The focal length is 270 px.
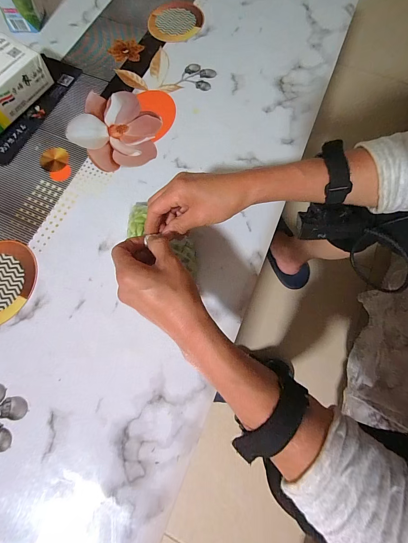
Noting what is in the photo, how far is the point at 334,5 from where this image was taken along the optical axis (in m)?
0.509

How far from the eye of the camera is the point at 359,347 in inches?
28.23

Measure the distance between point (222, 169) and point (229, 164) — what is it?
1.3cm

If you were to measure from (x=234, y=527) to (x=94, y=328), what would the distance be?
66.9 cm

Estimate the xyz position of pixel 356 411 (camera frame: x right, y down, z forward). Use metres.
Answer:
(0.309, 0.269, 0.621)

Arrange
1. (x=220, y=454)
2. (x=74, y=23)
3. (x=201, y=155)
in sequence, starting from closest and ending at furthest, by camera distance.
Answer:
(x=201, y=155) < (x=74, y=23) < (x=220, y=454)

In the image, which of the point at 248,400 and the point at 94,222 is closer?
the point at 248,400

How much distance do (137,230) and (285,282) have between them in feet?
1.949

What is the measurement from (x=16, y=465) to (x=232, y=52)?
716mm

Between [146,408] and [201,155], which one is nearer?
[146,408]

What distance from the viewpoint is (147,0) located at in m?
0.505

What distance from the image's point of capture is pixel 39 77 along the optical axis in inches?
15.74

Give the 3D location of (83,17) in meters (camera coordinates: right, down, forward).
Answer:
(-0.261, -0.552, 0.486)

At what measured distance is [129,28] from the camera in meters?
0.482

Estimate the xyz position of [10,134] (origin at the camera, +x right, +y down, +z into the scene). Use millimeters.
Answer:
(-334, -242, 418)

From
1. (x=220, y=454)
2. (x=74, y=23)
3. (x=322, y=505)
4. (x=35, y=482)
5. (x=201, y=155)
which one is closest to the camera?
(x=322, y=505)

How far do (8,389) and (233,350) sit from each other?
296mm

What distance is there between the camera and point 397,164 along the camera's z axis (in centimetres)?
27.3

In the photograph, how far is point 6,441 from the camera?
1.128 feet

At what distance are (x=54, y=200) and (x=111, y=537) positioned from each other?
415mm

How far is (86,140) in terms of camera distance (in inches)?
16.57

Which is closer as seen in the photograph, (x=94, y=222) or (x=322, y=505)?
(x=322, y=505)

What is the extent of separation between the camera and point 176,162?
16.40 inches
